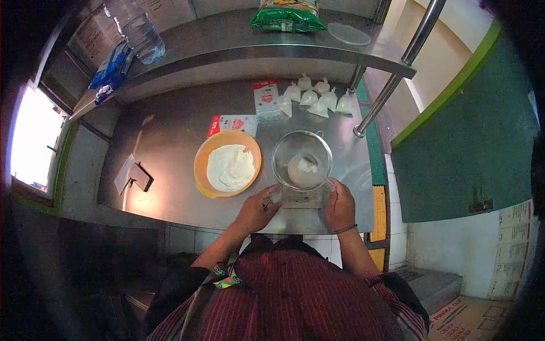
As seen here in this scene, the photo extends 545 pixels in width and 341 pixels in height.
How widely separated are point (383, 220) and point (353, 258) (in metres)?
1.150

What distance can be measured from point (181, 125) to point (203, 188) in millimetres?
401

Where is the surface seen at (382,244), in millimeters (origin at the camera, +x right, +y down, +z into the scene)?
(906, 595, 1235)

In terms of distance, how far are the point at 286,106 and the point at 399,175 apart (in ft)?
4.160

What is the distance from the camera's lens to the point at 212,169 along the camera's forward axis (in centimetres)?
58.0

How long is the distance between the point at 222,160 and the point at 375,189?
129.4 centimetres

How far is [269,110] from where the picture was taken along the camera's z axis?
0.683m

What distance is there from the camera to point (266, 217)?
1.477ft

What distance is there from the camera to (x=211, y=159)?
0.587 meters

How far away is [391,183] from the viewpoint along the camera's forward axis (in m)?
1.349

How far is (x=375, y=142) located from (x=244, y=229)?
1.548m

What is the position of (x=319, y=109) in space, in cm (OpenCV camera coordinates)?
(16.6, -26.5, 65.4)

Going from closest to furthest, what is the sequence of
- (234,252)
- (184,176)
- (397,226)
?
(234,252) < (184,176) < (397,226)

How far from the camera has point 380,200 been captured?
1309mm

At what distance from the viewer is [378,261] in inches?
46.89

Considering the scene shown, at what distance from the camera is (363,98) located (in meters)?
1.625

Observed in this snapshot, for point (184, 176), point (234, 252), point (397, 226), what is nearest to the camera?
point (234, 252)

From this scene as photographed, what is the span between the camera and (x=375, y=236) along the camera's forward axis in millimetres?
1238

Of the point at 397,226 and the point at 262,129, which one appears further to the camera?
the point at 397,226

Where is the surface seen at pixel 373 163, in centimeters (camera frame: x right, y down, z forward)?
(86.1, -10.3, 141.3)

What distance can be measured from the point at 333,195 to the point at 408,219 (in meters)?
1.315

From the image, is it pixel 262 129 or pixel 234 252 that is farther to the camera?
pixel 262 129
